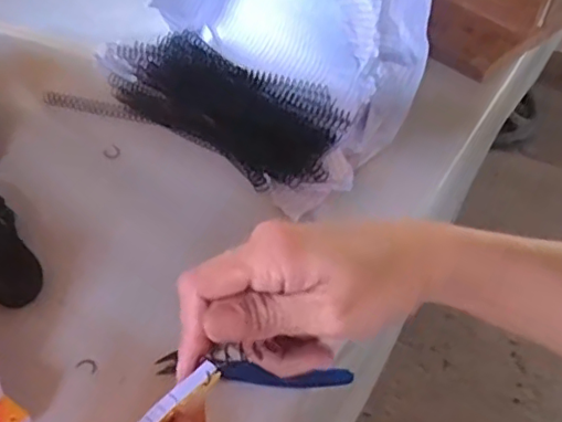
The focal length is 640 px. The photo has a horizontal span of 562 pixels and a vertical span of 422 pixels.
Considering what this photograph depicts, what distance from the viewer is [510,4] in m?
0.663

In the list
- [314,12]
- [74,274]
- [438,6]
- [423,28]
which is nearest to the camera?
[74,274]

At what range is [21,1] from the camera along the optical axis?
0.730 m

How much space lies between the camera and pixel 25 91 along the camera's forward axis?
58.9 centimetres

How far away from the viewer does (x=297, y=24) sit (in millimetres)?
614

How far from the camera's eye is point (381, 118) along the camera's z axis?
54.1 cm

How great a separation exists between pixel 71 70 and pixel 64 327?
11.06 inches

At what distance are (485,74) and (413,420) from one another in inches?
30.82

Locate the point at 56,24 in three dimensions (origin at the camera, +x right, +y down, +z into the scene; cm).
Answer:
(-25.4, -21.1, 71.2)

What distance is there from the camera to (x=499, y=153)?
1.664 m

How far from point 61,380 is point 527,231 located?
1442 millimetres

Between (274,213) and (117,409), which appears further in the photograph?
(274,213)

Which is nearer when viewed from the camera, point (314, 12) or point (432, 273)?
point (432, 273)

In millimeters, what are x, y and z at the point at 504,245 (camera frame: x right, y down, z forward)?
(107, 17, 312)

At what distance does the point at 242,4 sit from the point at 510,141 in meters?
1.316

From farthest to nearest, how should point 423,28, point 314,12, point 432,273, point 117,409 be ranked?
point 314,12 > point 423,28 > point 117,409 > point 432,273

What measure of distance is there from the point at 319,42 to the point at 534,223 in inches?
47.57

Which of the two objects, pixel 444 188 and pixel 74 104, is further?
pixel 444 188

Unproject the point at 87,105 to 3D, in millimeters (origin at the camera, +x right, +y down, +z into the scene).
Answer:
(-179, -98, 585)

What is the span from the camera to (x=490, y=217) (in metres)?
1.598

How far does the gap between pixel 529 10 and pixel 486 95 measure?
100 mm

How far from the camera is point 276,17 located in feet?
2.083

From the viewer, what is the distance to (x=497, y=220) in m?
1.615
